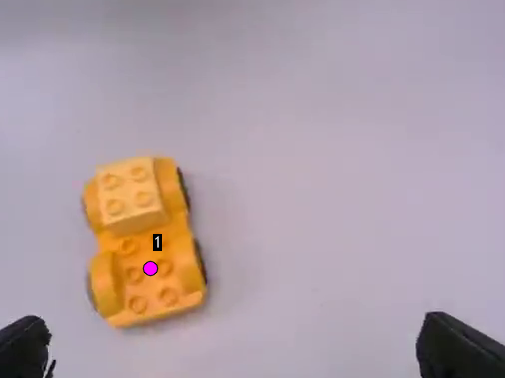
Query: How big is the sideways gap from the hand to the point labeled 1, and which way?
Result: Approximately 4.4 cm to the left.
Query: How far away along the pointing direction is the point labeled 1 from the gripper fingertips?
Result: About 9.9 cm.
